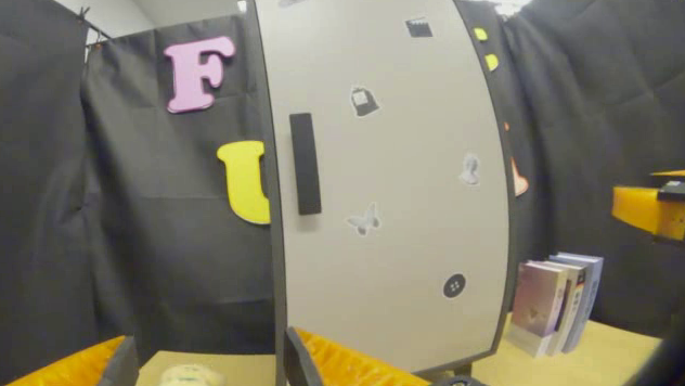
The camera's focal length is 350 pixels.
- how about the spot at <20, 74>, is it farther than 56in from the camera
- no
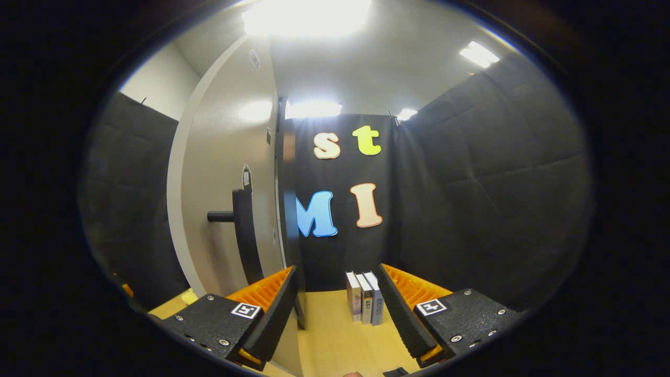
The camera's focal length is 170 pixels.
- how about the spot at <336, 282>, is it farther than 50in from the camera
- no
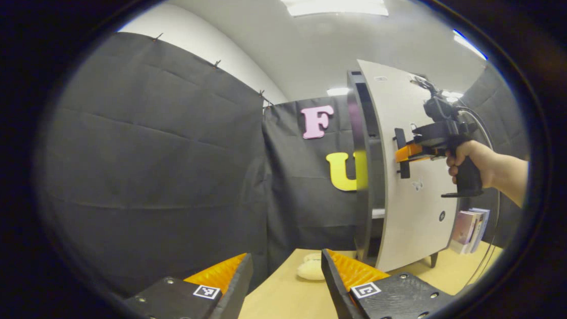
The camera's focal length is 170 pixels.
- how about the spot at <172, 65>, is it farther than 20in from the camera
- yes
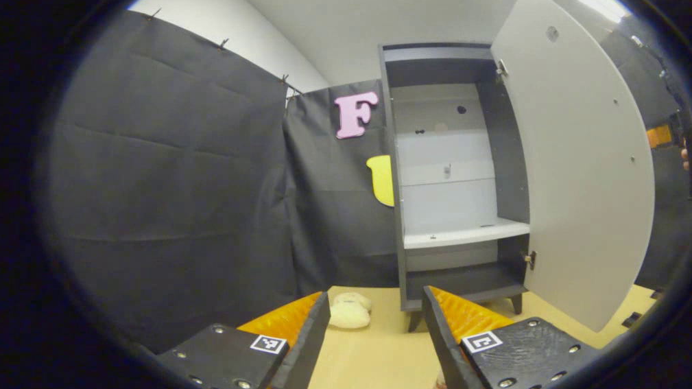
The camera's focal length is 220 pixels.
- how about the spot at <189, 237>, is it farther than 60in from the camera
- no
